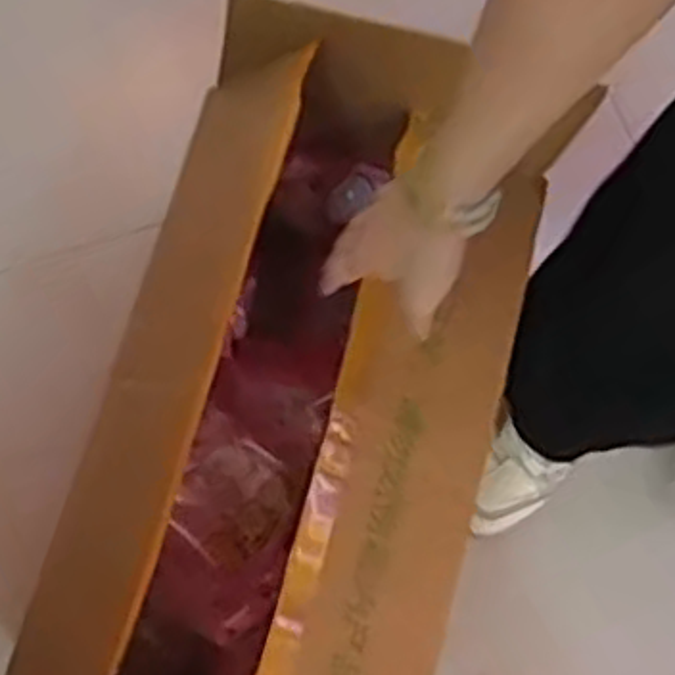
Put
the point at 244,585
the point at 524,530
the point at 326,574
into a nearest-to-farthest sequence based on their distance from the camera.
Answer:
the point at 326,574
the point at 244,585
the point at 524,530

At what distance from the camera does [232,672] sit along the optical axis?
0.83m

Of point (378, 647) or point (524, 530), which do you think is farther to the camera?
point (524, 530)

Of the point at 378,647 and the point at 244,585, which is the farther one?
the point at 244,585

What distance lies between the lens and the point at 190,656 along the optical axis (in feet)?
2.82

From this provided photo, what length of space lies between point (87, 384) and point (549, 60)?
2.254 feet

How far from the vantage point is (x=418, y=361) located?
78.4cm

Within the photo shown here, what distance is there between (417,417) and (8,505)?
45.4cm

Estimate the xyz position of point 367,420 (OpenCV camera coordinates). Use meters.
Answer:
(0.019, 0.058, 0.762)

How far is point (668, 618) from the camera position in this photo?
992 millimetres

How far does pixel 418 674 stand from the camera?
0.77 m

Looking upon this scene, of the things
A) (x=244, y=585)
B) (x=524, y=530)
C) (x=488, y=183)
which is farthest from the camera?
(x=524, y=530)

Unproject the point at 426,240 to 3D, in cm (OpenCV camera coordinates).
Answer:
(4.8, -5.4, 60.0)

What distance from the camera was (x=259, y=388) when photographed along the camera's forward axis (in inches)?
36.96

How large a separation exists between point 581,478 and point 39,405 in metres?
0.51

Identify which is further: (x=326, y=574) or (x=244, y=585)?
(x=244, y=585)

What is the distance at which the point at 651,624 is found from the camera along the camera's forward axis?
99.1 centimetres

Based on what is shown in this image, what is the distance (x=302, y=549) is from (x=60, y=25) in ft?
3.06

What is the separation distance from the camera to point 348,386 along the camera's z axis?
75.9cm

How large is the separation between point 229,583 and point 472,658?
0.815 feet

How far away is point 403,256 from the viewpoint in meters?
0.63

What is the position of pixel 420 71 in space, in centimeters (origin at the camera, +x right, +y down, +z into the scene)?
(5.8, -18.7, 75.4)

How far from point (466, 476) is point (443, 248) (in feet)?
0.87
